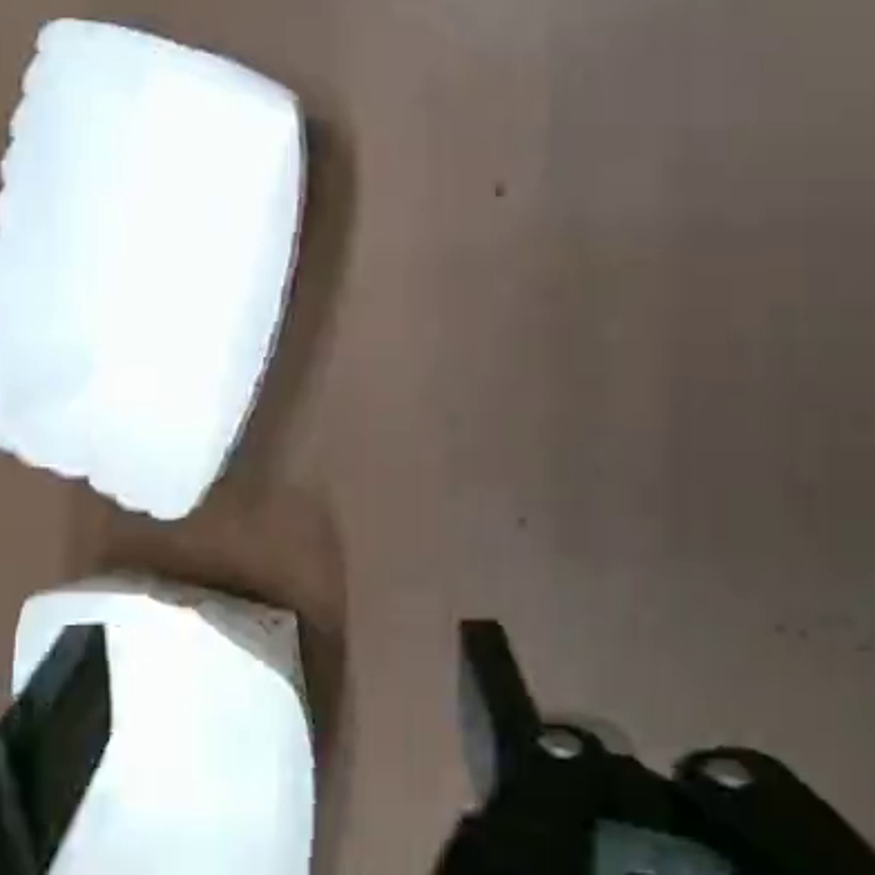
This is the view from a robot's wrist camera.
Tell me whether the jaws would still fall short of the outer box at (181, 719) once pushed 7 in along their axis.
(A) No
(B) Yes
A
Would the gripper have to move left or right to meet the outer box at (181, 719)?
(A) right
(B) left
B
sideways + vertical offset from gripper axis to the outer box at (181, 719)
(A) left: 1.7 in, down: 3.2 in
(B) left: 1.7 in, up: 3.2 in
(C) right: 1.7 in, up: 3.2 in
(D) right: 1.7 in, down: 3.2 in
A
